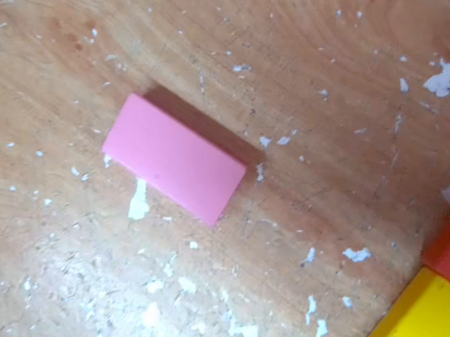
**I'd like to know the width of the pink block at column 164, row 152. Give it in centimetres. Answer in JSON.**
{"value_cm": 3}

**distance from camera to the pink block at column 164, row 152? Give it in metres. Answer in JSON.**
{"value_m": 0.17}

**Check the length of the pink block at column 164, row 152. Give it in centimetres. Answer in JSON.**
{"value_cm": 6}

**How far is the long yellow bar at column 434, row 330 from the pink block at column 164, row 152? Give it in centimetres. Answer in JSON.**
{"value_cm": 13}

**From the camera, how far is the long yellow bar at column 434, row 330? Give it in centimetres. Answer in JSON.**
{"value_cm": 15}

